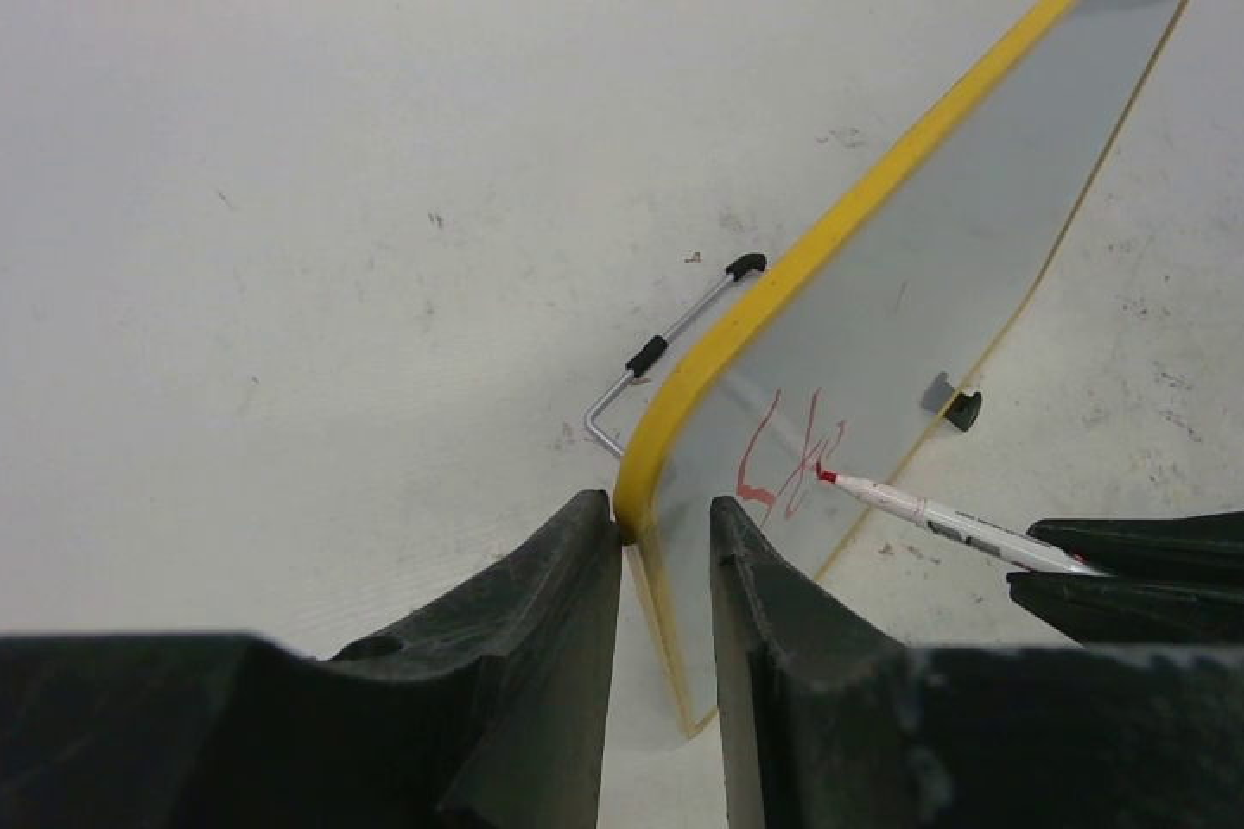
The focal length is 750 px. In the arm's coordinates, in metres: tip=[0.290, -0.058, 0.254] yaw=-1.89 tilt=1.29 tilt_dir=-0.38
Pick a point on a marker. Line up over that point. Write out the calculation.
Marker: pixel (942, 515)
Spot straight below the gripper: (659, 508)
Error right in the image ≈ 0.105 m
Error up in the image ≈ 0.026 m
Image right, in the arm's axes = (cos(yaw), sin(yaw)) = (cos(-1.89), sin(-1.89)) = (-0.314, -0.949)
Image up, in the arm's axes = (-sin(yaw), cos(yaw)) = (0.949, -0.314)
Move = error right × image right + error up × image up = 0.105 × (-0.314, -0.949) + 0.026 × (0.949, -0.314) = (-0.008, -0.108) m
Goal = tip + move = (0.290, -0.058) + (-0.008, -0.108) = (0.282, -0.166) m
Length of the move = √((-0.008)² + (-0.108)²) = 0.108 m
Lined up already (within 0.02 m)? 0.108 ≥ 0.02, so no
